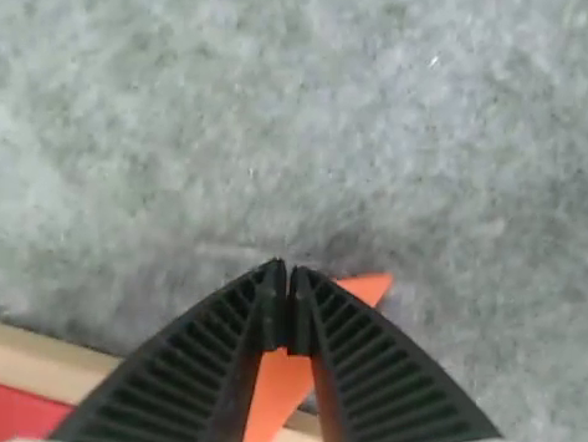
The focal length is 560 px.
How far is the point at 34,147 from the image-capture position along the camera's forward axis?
13.3 cm

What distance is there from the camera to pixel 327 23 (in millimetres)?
124

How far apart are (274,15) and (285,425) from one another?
0.309 ft

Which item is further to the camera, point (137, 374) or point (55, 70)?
point (55, 70)

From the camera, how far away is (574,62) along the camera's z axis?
12.3 cm

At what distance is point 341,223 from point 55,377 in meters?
0.077

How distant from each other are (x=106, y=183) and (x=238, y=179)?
0.101 feet

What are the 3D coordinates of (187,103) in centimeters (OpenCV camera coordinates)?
(-2.4, -2.7, 12.9)

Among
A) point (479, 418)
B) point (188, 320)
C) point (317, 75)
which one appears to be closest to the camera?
point (479, 418)

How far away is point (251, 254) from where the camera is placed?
0.136 metres

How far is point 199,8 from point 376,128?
1.88 inches

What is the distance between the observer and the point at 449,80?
0.125 metres

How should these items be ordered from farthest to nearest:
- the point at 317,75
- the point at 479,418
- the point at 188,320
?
the point at 317,75
the point at 188,320
the point at 479,418

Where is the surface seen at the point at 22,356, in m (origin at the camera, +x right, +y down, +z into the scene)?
(-0.064, 0.032, 0.139)

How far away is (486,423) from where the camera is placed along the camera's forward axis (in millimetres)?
83

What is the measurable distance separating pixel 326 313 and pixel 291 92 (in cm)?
5.0

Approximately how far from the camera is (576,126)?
12.6 cm

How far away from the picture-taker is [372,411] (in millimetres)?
89

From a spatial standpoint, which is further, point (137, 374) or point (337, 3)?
point (337, 3)

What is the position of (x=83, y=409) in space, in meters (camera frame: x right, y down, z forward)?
(-0.031, 0.027, 0.086)

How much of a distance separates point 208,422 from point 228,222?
57mm

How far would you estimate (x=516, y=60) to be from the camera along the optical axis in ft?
0.406
